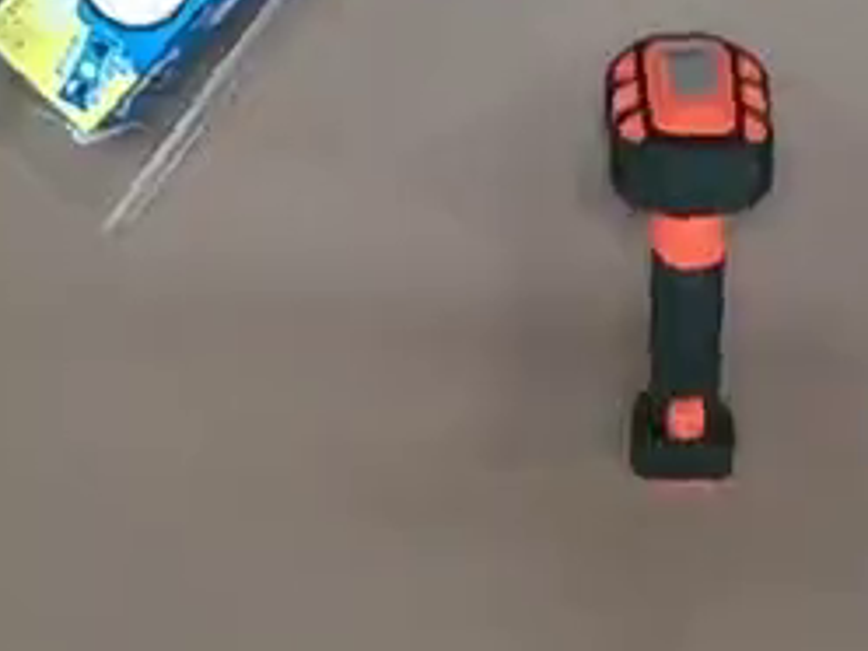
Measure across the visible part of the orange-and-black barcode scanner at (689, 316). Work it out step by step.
Actual size: about 19.5 cm
Endpoints: (689, 36), (689, 477)
Size in pixels = 477 - 36 = 441 px
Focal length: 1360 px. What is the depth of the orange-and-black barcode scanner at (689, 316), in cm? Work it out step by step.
Depth = focal length * actual size / size in pixels = 1360 * 19.5 / 441 = 60.1 cm
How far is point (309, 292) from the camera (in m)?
0.659
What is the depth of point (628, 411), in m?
0.675
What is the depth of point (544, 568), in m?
0.698
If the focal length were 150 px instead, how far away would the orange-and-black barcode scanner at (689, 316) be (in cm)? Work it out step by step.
Depth = focal length * actual size / size in pixels = 150 * 19.5 / 441 = 6.6 cm
